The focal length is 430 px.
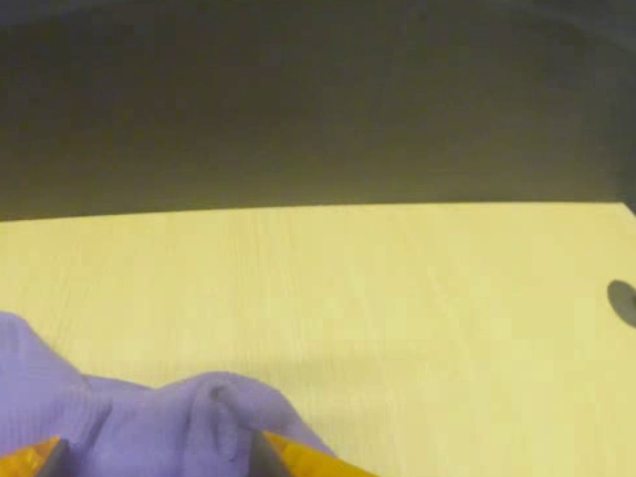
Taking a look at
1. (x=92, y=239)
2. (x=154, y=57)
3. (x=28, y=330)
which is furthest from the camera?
(x=92, y=239)

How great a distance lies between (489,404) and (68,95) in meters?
0.33

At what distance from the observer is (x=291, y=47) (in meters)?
0.24

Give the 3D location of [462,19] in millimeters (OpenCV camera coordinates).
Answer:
(114, -161, 239)

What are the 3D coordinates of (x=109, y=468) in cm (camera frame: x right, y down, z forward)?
(-7.3, 10.5, 12.7)

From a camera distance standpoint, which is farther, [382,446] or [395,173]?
[395,173]

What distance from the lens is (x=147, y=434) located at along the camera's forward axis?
0.15 m

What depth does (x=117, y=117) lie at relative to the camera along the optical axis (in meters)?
0.24

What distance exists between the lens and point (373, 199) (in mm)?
334

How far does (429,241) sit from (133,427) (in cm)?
23.7

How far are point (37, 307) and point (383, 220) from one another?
0.824 feet

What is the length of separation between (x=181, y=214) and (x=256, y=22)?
16.5cm

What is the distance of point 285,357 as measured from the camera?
212 mm

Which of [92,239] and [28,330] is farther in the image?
[92,239]

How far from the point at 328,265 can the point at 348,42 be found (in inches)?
6.31

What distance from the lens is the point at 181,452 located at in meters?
0.14

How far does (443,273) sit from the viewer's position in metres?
0.28

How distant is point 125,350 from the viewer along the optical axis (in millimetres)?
200

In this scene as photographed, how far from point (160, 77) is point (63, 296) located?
0.558 feet

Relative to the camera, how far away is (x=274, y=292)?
24.8cm

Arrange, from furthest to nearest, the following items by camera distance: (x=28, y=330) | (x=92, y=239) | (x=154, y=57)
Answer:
(x=92, y=239)
(x=154, y=57)
(x=28, y=330)

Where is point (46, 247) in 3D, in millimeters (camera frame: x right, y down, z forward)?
(-192, 6, 255)
